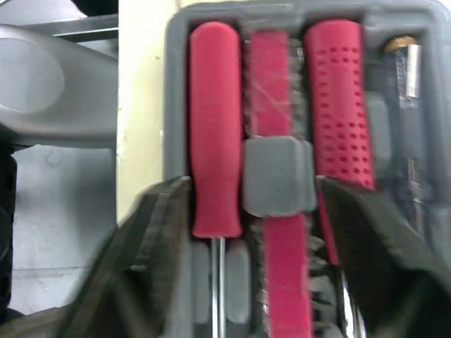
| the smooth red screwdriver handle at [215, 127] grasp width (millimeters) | 22 |
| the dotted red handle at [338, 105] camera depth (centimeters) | 11.1 |
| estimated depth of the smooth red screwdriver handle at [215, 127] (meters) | 0.112 |
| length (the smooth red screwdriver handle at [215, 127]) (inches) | 3.4 |
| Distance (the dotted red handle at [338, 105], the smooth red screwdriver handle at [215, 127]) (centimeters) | 5.0 |
